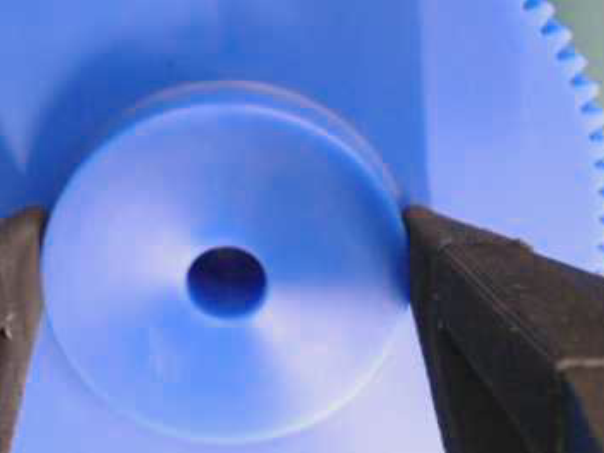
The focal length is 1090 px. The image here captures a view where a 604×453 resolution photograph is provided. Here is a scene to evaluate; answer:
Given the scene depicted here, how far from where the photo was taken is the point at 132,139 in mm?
140

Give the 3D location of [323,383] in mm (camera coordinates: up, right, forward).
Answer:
(-22, 3, 154)

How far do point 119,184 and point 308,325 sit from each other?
32mm

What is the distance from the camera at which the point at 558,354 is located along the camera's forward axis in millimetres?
100

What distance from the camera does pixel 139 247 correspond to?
14.5 centimetres

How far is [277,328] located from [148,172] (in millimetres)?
28

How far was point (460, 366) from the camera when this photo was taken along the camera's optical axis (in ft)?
0.455

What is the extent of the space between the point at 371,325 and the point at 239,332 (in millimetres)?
18

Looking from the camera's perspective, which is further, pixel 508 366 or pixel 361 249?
pixel 361 249

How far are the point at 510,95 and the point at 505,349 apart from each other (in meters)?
0.061

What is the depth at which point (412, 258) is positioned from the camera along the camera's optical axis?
151 mm

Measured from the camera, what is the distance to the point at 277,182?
0.144 m

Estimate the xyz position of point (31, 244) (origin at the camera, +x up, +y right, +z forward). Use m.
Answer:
(-0.003, -0.038, 0.151)

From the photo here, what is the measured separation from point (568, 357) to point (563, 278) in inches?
0.83

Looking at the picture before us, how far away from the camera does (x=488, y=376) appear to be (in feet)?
0.383

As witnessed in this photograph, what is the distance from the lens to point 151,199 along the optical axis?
144 millimetres

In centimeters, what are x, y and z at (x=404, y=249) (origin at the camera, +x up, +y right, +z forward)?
(-0.3, 1.4, 14.9)

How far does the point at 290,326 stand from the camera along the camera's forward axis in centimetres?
15.0

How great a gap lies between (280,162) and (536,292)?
0.041 m
